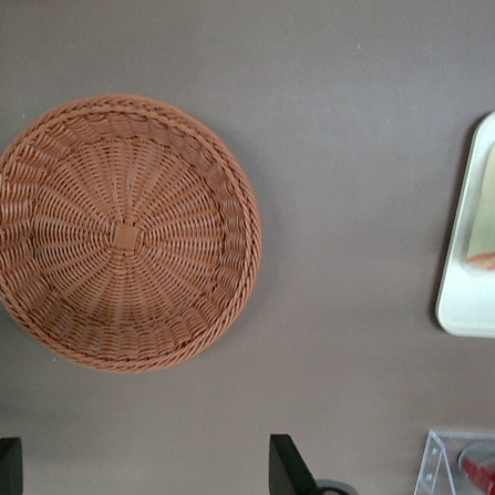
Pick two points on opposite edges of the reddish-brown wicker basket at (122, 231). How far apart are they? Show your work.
Real size ≈ 29.0 cm
Edges: (121, 95), (121, 370)
Size in pixels = 370 - 95 = 275 px
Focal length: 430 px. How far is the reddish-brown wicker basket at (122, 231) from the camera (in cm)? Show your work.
Distance = focal length · real size / size in pixels = 430 · 29.0 / 275 = 45.3 cm
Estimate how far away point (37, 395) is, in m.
0.547
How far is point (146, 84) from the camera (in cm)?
46.2
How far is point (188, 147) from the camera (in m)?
0.444
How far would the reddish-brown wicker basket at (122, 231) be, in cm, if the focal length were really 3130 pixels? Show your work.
Distance = focal length · real size / size in pixels = 3130 · 29.0 / 275 = 330.1 cm
